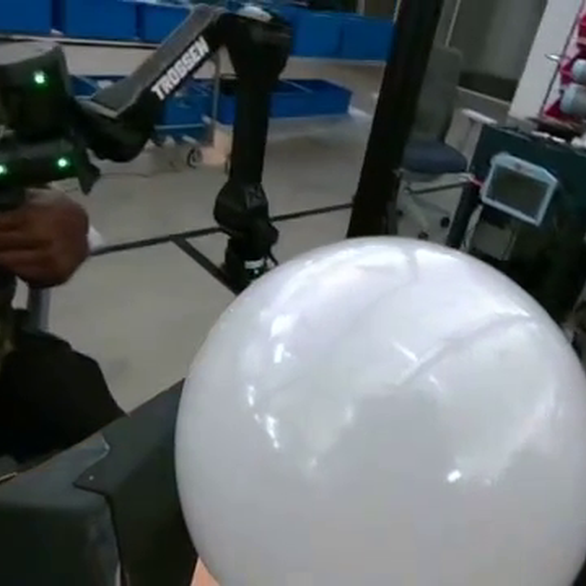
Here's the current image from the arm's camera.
Distance of the white globe from the gripper fingertips?
4.2 centimeters
